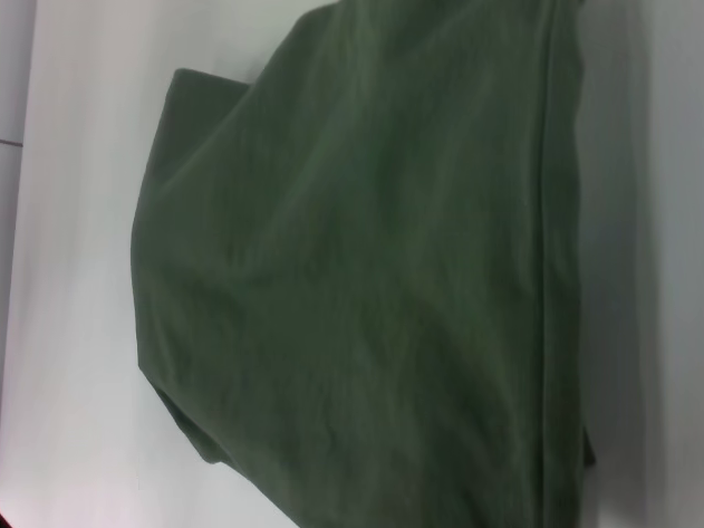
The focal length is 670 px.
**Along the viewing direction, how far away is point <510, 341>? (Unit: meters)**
Point <510, 341> sits about 0.229 m away.

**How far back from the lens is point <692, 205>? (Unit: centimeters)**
Point <692, 205> sits about 20.5 cm away.

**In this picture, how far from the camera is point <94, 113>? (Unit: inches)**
It's 23.8 in away.

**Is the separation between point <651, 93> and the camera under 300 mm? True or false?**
true

